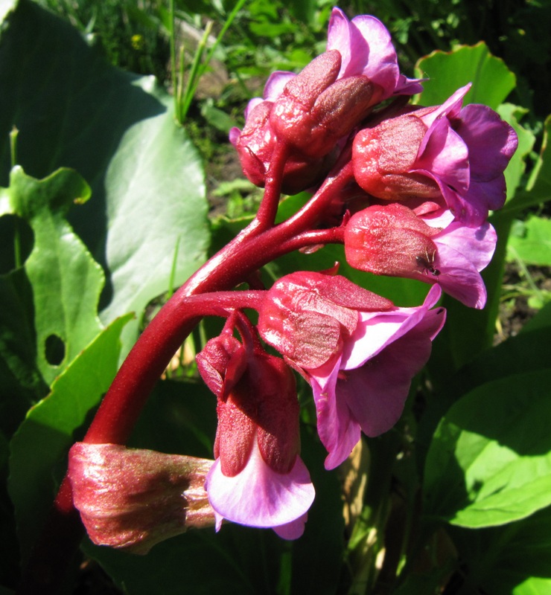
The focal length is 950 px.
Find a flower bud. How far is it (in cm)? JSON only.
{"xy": [438, 158], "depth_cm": 10.4}
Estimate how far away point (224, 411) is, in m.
0.11
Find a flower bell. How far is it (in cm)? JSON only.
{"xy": [255, 439], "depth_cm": 10.7}
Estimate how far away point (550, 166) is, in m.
0.16
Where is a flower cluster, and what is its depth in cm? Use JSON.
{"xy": [325, 313], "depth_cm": 10.1}
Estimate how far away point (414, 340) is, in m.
0.10
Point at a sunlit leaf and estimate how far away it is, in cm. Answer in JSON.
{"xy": [57, 431], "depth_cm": 14.0}
